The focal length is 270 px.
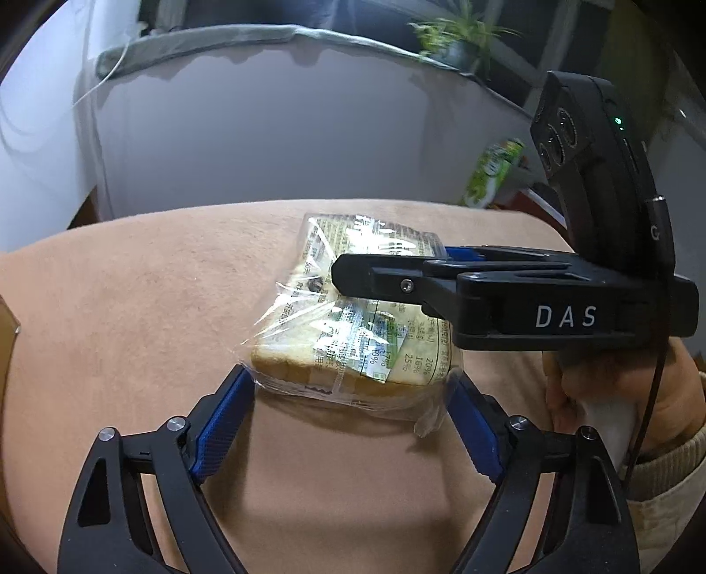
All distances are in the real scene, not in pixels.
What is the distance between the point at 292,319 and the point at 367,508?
88mm

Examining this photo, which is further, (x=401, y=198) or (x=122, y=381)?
(x=401, y=198)

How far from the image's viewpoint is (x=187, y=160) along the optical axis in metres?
0.475

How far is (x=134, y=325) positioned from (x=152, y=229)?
0.086 m

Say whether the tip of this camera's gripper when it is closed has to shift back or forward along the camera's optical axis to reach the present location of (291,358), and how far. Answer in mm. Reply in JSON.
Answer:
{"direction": "back", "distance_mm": 33}

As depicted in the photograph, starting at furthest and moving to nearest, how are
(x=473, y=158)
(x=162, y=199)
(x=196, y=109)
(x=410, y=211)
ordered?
(x=473, y=158) → (x=162, y=199) → (x=196, y=109) → (x=410, y=211)

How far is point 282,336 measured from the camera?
104mm

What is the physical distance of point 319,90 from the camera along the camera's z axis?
0.468 m

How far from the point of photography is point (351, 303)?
11.6 cm

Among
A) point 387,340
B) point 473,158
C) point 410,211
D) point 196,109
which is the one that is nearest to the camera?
point 387,340

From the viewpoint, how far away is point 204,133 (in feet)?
1.467

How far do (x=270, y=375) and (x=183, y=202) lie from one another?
24.92 inches

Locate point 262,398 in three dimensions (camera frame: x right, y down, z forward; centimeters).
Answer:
(-3.8, 4.6, 11.3)

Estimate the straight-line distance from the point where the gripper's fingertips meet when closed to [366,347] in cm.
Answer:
3.3

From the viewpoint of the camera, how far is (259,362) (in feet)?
0.326

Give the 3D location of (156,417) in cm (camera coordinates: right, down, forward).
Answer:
(-8.5, 5.4, 9.1)

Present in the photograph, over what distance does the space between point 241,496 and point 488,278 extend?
4.64 inches

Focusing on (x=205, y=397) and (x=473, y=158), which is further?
(x=473, y=158)

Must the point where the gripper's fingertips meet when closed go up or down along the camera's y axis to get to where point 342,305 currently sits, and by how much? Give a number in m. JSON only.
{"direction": "up", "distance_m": 0.031}

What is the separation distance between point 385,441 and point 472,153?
90.9 cm

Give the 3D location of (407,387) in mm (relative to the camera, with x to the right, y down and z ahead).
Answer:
(23, 34, 97)

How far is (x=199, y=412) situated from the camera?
0.249 ft

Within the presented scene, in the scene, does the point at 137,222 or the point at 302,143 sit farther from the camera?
the point at 302,143

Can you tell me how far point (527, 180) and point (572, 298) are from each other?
100.1cm

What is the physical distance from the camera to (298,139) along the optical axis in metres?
0.543

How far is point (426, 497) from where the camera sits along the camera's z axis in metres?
0.094

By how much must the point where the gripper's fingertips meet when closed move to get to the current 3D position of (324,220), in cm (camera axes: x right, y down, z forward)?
(-1.3, -8.0, 2.5)
